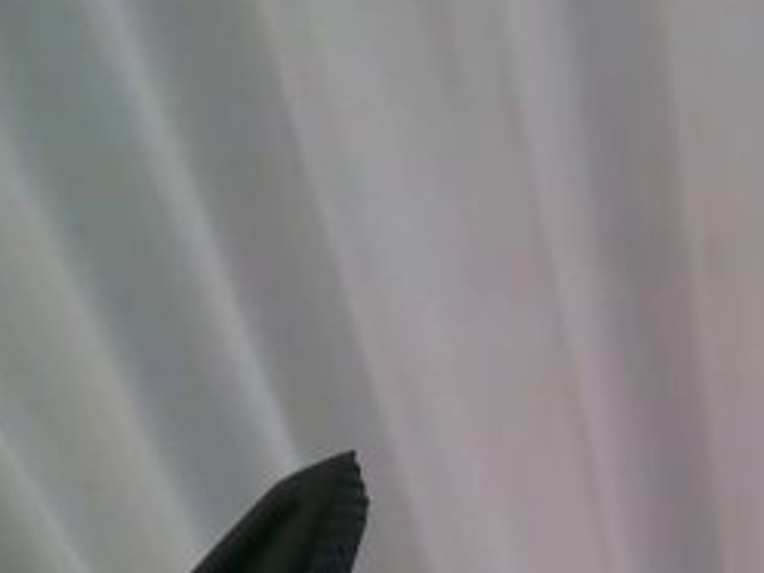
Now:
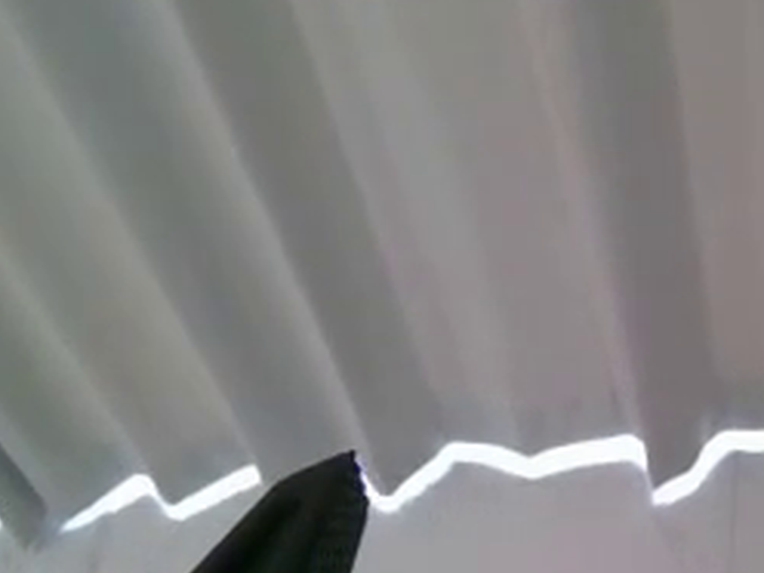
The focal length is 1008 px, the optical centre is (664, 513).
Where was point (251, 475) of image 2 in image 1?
out of view
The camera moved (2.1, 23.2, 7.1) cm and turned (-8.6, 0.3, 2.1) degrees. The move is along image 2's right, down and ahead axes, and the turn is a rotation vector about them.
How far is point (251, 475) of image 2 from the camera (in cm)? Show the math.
Match in image 1: out of view, so can't triangulate
Depth by eye ~ 134.2 cm
